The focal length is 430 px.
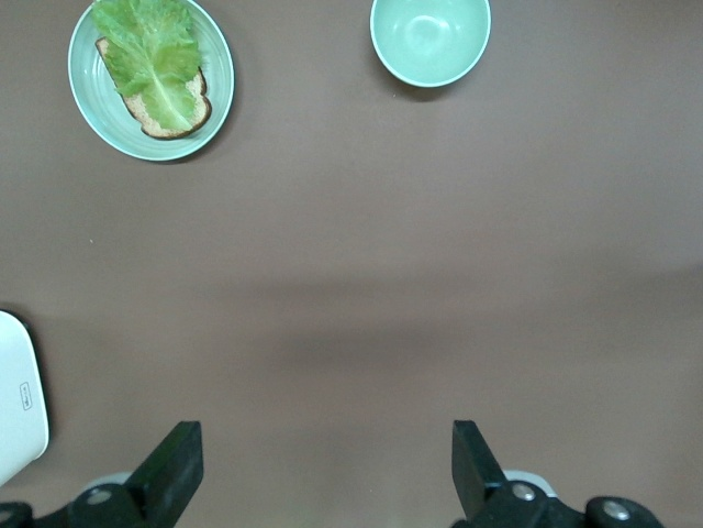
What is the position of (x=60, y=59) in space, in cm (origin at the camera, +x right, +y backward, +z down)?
(-36.9, -53.0, -26.2)

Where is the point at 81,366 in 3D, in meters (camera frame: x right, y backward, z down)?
(-0.394, -0.609, 0.141)

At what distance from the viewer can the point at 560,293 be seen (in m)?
0.586

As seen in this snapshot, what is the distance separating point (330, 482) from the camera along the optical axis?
2.112 ft

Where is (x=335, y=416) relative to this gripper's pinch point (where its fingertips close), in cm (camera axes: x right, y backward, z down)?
(-1.8, -45.8, 15.4)

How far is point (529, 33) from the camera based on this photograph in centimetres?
52.2

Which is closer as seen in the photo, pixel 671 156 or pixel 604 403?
pixel 671 156

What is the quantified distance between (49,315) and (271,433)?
35.7 centimetres

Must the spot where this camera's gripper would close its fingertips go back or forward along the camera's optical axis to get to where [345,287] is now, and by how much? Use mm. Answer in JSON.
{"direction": "forward", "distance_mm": 421}

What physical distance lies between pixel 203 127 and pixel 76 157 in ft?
0.581

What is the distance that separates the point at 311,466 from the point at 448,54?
59.9cm

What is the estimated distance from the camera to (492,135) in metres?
0.546

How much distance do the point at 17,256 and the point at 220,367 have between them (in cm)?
31.4

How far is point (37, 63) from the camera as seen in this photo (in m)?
0.531

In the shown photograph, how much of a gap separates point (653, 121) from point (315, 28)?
0.445 metres

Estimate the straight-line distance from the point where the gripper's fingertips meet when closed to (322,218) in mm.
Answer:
424

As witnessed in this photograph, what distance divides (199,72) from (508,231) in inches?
17.44

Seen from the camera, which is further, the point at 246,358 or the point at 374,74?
the point at 246,358

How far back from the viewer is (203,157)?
0.552 m

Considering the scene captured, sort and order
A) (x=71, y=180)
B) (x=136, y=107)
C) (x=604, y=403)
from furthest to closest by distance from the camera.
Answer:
(x=604, y=403) > (x=71, y=180) > (x=136, y=107)

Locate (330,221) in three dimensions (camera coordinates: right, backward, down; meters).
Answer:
(-0.033, -0.568, -0.063)

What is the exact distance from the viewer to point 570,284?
58.3 cm

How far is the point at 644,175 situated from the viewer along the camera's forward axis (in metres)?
0.554

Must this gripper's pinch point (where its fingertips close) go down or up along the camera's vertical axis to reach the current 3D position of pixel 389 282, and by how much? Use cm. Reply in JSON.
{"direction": "up", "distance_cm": 4.4}

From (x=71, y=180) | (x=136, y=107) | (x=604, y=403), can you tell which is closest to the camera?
(x=136, y=107)

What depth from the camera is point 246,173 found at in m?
0.556
